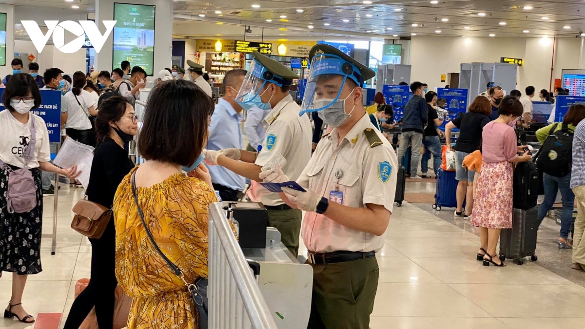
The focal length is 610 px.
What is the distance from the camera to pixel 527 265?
6.21 metres

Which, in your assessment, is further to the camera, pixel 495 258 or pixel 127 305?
pixel 495 258

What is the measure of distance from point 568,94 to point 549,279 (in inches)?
386

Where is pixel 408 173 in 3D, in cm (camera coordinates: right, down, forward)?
(228, 17, 1195)

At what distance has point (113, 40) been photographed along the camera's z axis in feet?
52.1

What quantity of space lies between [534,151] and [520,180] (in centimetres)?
287

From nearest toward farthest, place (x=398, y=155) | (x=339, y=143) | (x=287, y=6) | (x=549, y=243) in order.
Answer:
(x=339, y=143), (x=549, y=243), (x=398, y=155), (x=287, y=6)

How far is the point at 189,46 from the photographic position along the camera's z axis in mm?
35531

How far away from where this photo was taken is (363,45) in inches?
1328

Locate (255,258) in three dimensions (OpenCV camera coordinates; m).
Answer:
(-0.14, 0.34, 2.20)

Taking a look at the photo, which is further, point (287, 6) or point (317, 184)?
point (287, 6)

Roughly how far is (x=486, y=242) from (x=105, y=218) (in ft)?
14.3

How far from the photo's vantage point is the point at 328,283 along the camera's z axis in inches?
93.9

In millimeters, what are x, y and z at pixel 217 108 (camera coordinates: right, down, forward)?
(-539, -404, 4379)

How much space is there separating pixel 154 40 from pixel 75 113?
8076 millimetres

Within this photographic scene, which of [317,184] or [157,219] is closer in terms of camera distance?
[157,219]

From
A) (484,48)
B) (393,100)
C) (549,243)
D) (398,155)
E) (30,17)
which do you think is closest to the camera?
(549,243)

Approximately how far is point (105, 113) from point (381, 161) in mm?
1808

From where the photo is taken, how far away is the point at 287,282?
2115 millimetres

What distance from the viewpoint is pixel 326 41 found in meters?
32.8

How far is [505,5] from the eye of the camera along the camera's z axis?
53.0ft

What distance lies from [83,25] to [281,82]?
52.5 ft

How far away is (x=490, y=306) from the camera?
493 cm
